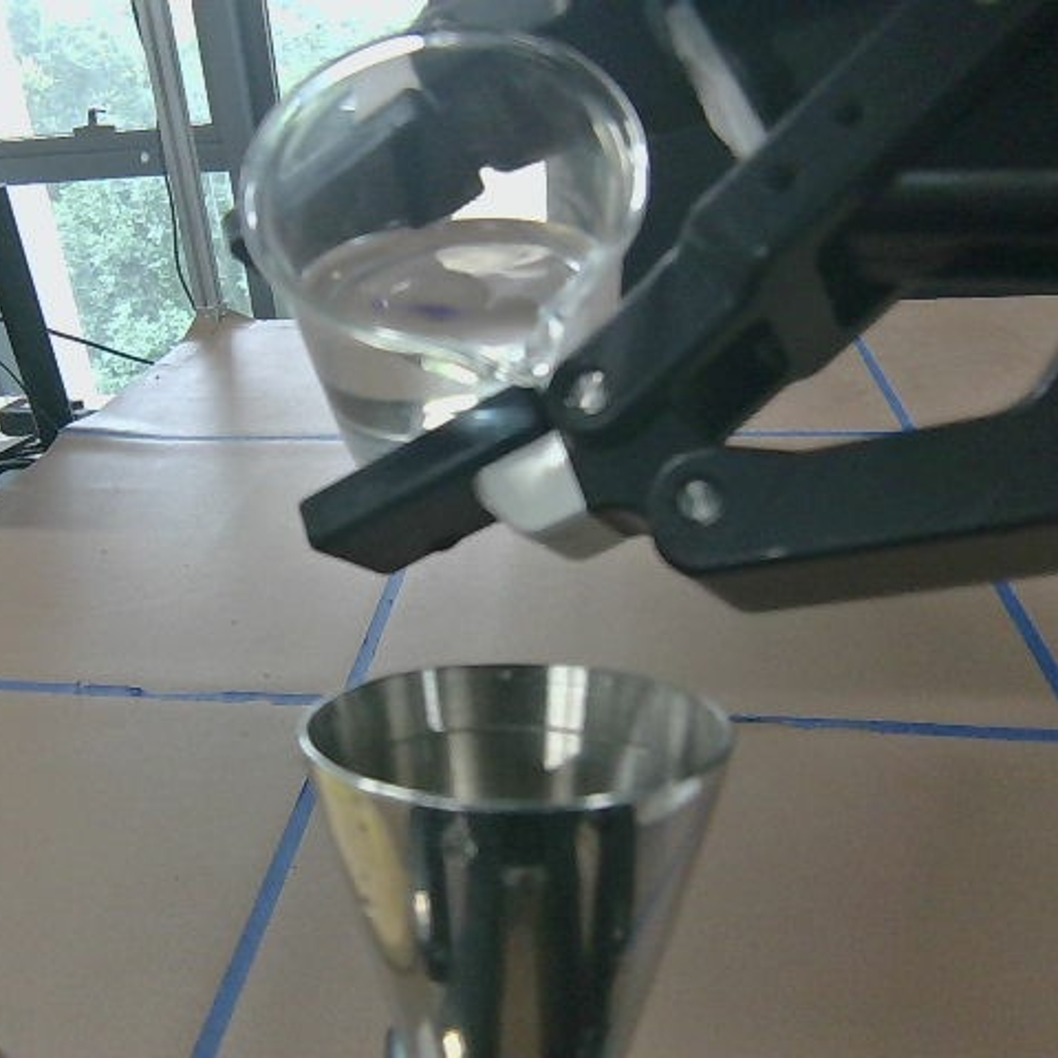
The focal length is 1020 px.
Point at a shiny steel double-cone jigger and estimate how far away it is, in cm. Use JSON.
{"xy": [512, 849], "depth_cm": 16.2}
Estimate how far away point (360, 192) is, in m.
0.147
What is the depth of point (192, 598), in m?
0.731
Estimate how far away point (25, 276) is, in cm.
107.0
